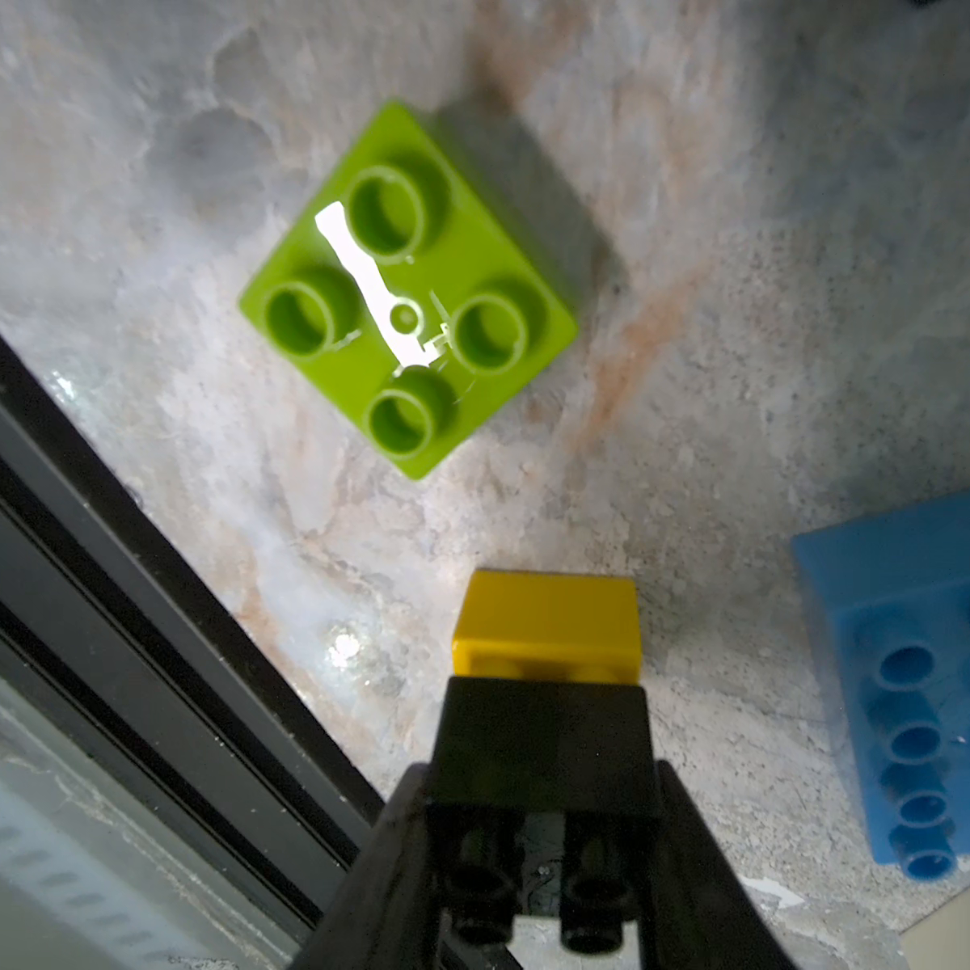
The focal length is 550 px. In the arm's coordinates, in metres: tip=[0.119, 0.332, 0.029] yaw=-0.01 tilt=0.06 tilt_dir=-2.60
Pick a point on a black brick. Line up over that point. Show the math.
Black brick: pixel (542, 756)
Where the gripper would land: (533, 790)
Offset right in the picture ≈ 0.002 m
Offset up in the picture ≈ 0.021 m
Picture right, in the arm's axes = (cos(yaw), sin(yaw)) = (cos(-0.01), sin(-0.01)) = (1.000, -0.010)
Picture up, in the arm's axes = (-sin(yaw), cos(yaw)) = (0.010, 1.000)
Move = offset right × picture right + offset up × picture up = 0.002 × (1.000, -0.010) + 0.021 × (0.010, 1.000) = (0.002, 0.021) m
New position = tip + move = (0.119, 0.332) + (0.002, 0.021) = (0.121, 0.353) m
Distance to move = √(0.002² + 0.021²) = 0.021 m
Lined up before moving (within 0.02 m)? 0.021 ≥ 0.02, so no
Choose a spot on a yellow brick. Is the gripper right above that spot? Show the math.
Yellow brick: pixel (546, 627)
Where the gripper would land: (533, 790)
Offset right in the picture ≈ 0.002 m
Offset up in the picture ≈ 0.025 m
Picture right, in the arm's axes = (cos(yaw), sin(yaw)) = (cos(-0.01), sin(-0.01)) = (1.000, -0.010)
Picture up, in the arm's axes = (-sin(yaw), cos(yaw)) = (0.010, 1.000)
Move = offset right × picture right + offset up × picture up = 0.002 × (1.000, -0.010) + 0.025 × (0.010, 1.000) = (0.002, 0.025) m
New position = tip + move = (0.119, 0.332) + (0.002, 0.025) = (0.121, 0.357) m
Distance to move = √(0.002² + 0.025²) = 0.025 m
Lined up (within 0.02 m)? 0.025 ≥ 0.02, so no
